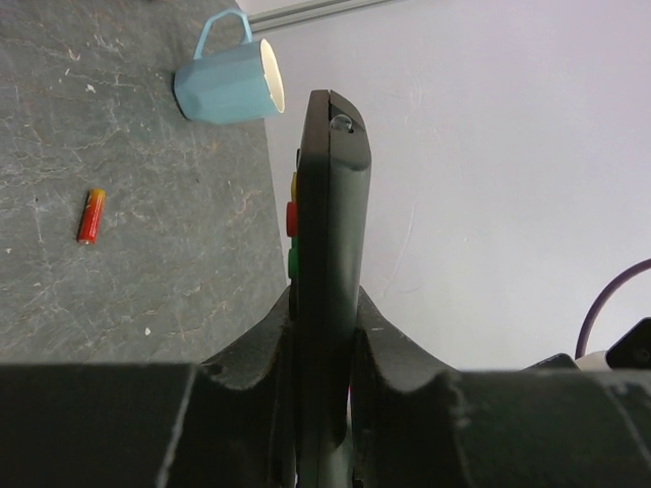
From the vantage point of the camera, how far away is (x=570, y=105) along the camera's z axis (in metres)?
0.760

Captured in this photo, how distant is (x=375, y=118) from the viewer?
0.815m

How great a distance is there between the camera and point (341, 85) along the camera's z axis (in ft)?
2.711

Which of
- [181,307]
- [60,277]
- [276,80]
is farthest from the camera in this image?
[276,80]

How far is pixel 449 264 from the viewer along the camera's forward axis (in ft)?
2.584

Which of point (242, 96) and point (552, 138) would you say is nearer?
point (242, 96)

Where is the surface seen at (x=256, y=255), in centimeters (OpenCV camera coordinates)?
(-12.1, 1.7, 64.5)

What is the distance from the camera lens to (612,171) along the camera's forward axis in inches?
29.40

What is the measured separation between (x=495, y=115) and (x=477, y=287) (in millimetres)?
340

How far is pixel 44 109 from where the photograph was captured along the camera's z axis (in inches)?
10.43

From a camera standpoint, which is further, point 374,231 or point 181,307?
point 374,231

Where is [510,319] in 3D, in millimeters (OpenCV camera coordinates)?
(346, 145, 770)

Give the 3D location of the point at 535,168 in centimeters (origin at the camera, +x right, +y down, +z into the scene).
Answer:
(39.5, -14.9, 76.8)

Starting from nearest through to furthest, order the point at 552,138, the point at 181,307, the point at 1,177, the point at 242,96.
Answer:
the point at 1,177
the point at 181,307
the point at 242,96
the point at 552,138

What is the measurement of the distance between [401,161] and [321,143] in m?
0.757

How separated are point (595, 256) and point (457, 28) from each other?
1.713 ft

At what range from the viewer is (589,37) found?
757 millimetres

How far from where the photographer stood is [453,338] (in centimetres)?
78.4

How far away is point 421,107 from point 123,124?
0.607 metres

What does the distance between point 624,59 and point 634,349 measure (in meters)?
0.781

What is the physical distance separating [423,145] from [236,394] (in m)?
0.809

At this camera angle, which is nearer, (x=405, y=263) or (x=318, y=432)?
(x=318, y=432)

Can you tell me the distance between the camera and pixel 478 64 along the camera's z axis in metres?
0.788
